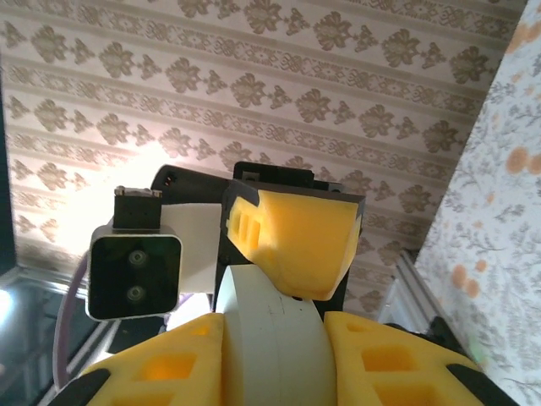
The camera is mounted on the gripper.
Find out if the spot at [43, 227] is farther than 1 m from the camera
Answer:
no
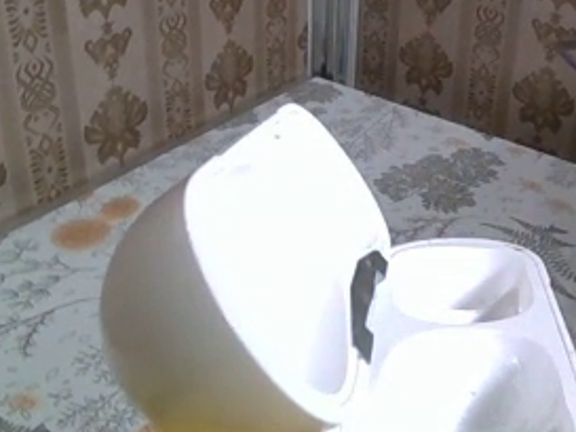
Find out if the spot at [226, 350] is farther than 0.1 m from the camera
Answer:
no
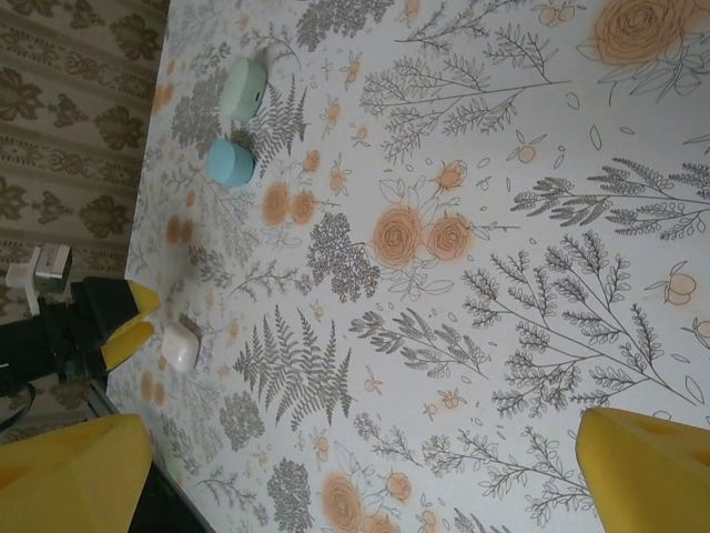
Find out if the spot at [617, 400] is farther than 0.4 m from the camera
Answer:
no
